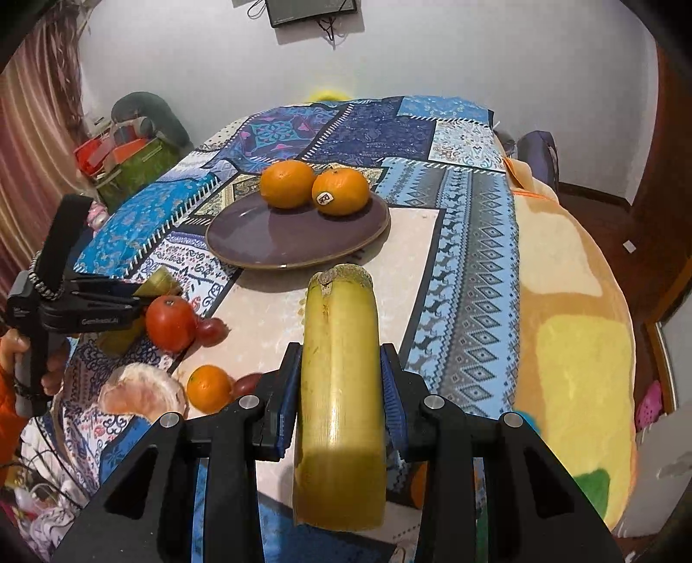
Relative to the camera, point <325, 346> sits at a depth of 10.2 centimetres.
From the lens, point <267, 374> is about 9.5 centimetres away.
The distance between the lens and point <389, 382> is 9.5 centimetres.
The depth of point <366, 332> is 10.9 centimetres.
Seen from the camera, point <132, 216> lies at a depth of 33.8 centimetres.
